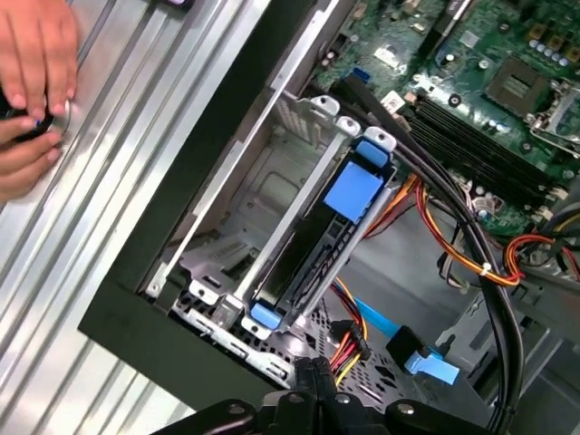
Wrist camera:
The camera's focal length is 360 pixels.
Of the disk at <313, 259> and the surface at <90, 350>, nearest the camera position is the disk at <313, 259>.
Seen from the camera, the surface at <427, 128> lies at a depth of 31.6 centimeters.
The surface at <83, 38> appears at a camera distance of 35.8 centimeters.
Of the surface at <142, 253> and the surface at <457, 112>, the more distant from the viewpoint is the surface at <457, 112>.
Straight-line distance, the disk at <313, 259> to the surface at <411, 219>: 18.1 centimeters.
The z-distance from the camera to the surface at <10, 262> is 38.0 centimeters.
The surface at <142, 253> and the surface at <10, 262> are 29.8 centimeters apart.
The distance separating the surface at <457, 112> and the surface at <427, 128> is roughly 3.2 centimeters.
